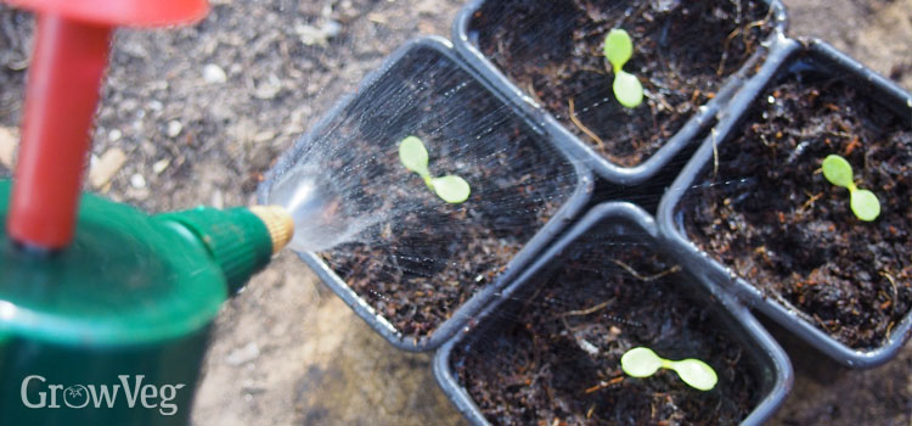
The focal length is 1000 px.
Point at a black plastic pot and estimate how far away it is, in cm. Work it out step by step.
Location: (401, 121)
Edges: (397, 50), (482, 306)
Size in the image = √((482 - 397)² + (306 - 50)²) = 270 px
True size ≈ 9.2 cm
Depth = focal length × true size / size in the image = 1000 × 9.2 / 270 = 34.1 cm
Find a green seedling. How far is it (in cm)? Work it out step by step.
Location: (682, 368)
Edges: (620, 357), (718, 379)
Size in the image = √((718 - 620)² + (379 - 357)²) = 100 px
True size ≈ 3.2 cm
Depth = focal length × true size / size in the image = 1000 × 3.2 / 100 = 32.0 cm
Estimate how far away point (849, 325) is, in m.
0.324
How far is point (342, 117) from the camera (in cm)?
34.2
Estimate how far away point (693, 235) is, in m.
0.327
